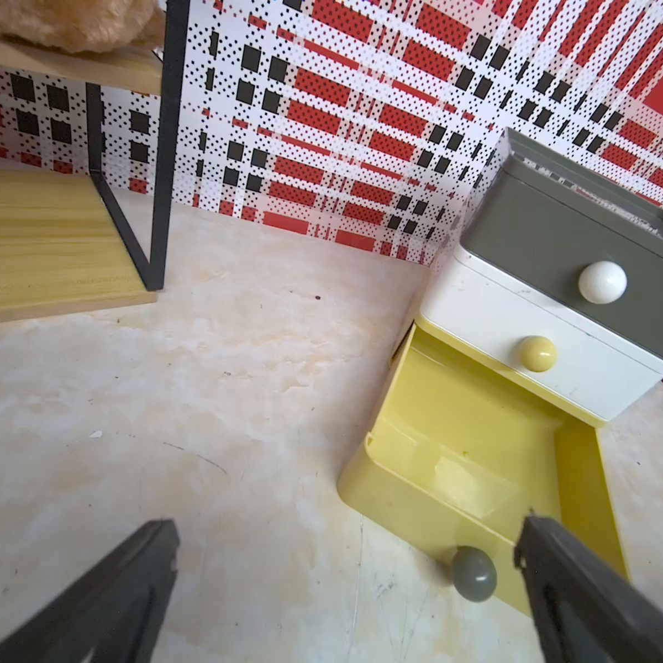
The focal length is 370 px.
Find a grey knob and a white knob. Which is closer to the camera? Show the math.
Grey knob: at (472, 564), depth ≈ 23.6 cm
White knob: at (601, 284), depth ≈ 26.1 cm
Depths: 23.6 < 26.1
Answer: grey knob
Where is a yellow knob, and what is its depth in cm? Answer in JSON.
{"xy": [538, 355], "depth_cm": 30.1}
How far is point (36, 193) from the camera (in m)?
0.368
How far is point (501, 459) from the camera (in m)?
0.353
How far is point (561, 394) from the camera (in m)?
0.333
